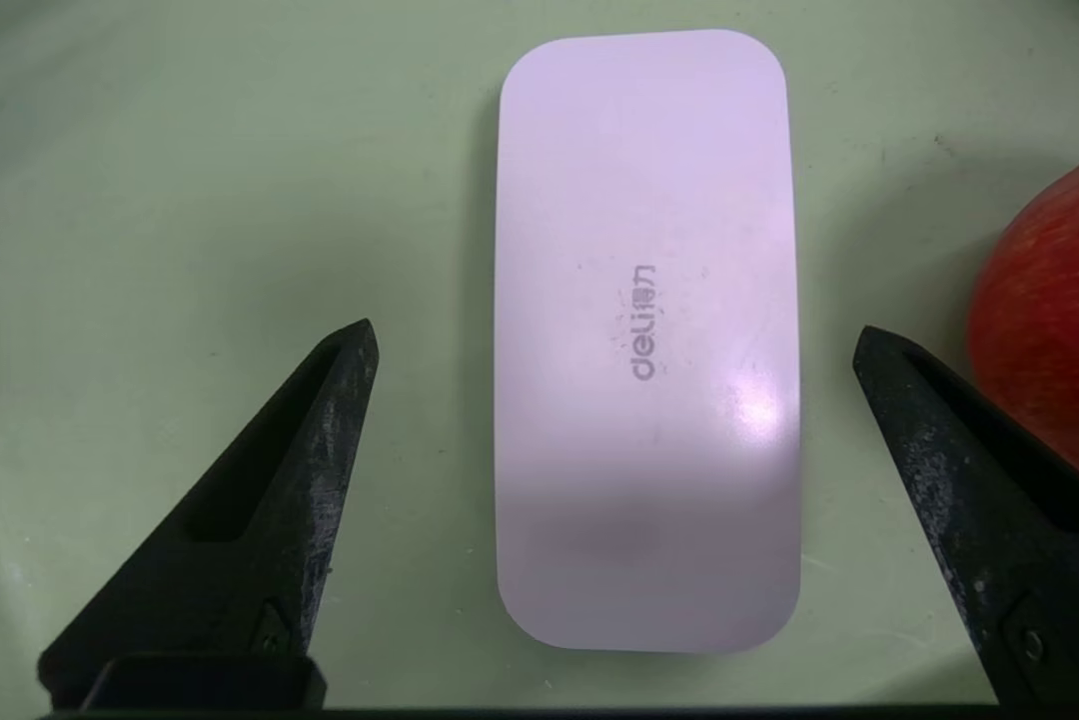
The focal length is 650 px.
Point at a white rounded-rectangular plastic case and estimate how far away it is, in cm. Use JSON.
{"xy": [648, 418], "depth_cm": 12.5}
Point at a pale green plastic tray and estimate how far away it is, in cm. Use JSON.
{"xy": [213, 161], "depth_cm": 17.4}
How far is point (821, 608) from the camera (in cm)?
14.8
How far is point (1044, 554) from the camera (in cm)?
7.2
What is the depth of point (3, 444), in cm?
17.4
